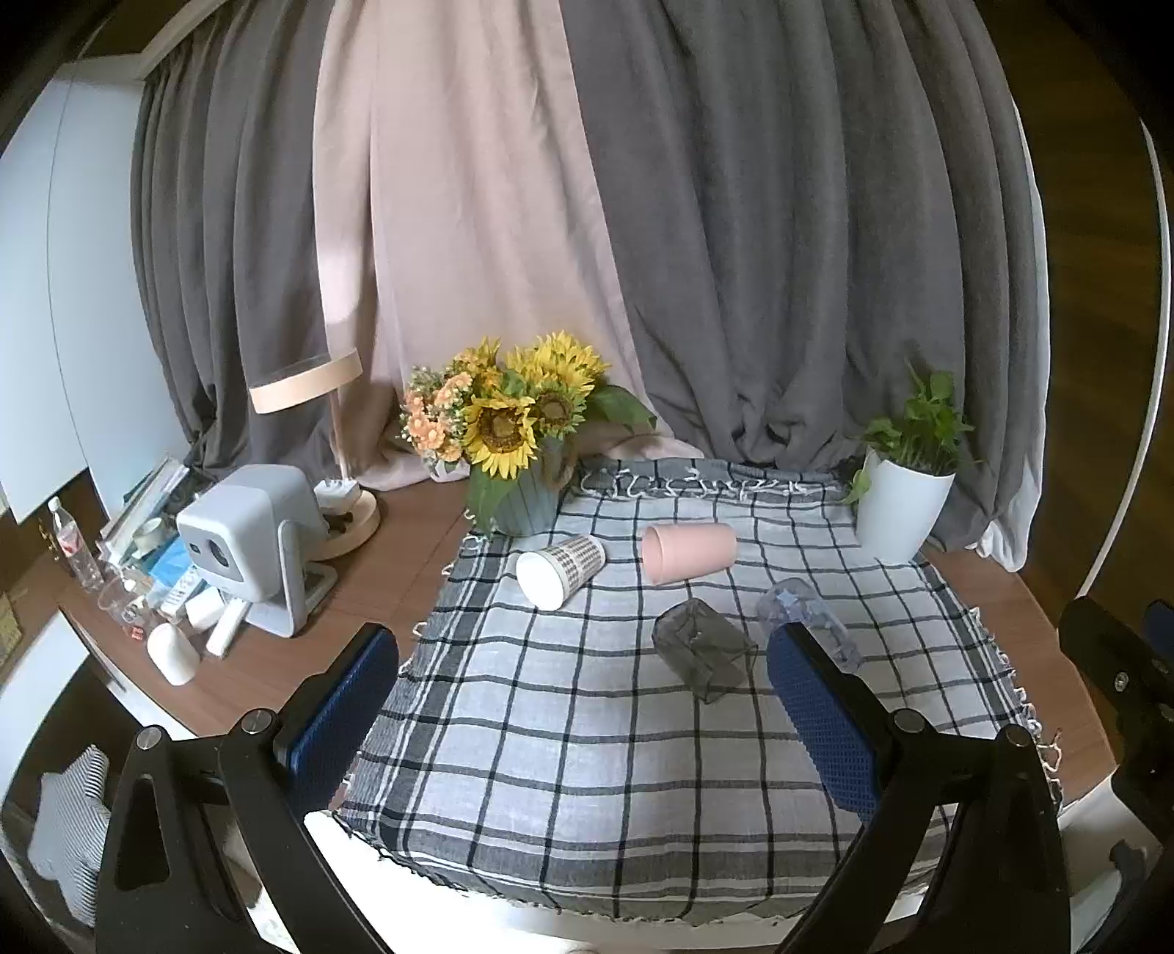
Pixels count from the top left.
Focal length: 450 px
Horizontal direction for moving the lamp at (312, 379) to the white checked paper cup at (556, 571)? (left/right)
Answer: Right
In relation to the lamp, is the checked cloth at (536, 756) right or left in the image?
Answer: Right
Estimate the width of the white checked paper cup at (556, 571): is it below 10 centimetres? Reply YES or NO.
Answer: YES
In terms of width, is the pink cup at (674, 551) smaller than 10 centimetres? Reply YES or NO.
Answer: YES
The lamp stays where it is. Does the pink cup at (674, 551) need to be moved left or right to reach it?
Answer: Left
